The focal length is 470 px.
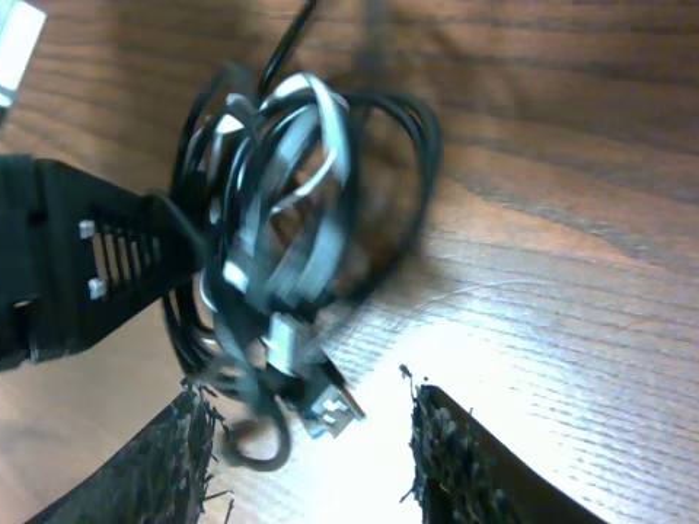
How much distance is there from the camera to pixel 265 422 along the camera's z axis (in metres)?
0.226

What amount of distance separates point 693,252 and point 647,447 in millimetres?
64

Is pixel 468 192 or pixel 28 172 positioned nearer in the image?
pixel 28 172

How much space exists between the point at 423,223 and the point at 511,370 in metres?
0.062

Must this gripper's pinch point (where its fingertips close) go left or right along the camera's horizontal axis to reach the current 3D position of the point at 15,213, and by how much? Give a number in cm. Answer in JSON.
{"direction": "left", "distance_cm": 8.4}

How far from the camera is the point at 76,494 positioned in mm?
59

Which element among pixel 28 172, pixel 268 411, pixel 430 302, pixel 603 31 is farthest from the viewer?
pixel 268 411

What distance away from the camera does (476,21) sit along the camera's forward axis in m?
0.166

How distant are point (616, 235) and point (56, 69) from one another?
0.958ft

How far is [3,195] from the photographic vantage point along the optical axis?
12.3 centimetres

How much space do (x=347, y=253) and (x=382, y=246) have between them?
0.61 inches

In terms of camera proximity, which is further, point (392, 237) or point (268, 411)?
point (268, 411)

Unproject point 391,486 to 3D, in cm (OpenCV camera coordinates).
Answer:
(1.7, 9.5, 20.2)

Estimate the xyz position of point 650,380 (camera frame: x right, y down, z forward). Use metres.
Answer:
(0.095, 0.038, 0.160)

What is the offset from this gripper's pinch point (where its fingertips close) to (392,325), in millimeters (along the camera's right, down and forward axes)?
(27, -9, 99)

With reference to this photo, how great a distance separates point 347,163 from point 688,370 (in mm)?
128

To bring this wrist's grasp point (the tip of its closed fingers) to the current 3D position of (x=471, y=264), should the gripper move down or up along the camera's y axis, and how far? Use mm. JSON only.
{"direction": "up", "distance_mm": 34}

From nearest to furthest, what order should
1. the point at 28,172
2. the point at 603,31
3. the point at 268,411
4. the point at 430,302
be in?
the point at 28,172 → the point at 603,31 → the point at 430,302 → the point at 268,411

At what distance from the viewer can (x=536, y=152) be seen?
165 mm

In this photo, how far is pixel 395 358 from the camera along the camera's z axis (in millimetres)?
194

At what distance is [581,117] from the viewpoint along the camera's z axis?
158 millimetres

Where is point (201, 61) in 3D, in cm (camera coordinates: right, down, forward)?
(-6.9, -9.4, 21.4)

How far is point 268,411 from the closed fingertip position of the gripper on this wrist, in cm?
13.5

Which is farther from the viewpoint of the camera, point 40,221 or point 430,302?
point 430,302

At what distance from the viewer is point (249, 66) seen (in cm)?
20.4

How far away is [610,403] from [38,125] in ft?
1.057

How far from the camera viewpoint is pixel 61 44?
252mm
